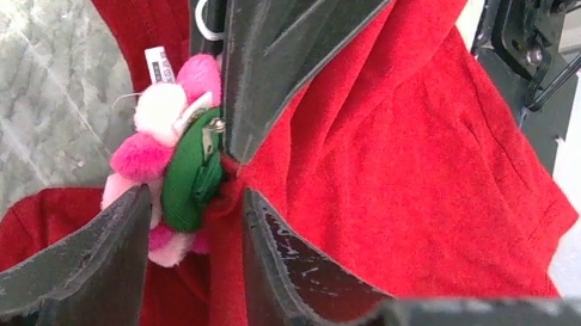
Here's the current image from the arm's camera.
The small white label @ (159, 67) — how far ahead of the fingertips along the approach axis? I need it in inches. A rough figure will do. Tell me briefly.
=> The small white label @ (159, 67): 4 inches.
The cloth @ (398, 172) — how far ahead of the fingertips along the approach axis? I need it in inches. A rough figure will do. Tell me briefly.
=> The cloth @ (398, 172): 4 inches.
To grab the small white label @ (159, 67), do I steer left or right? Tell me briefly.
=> Going by the photo, left.
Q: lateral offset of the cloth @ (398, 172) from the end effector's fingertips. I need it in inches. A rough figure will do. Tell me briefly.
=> Just about 5 inches to the right.
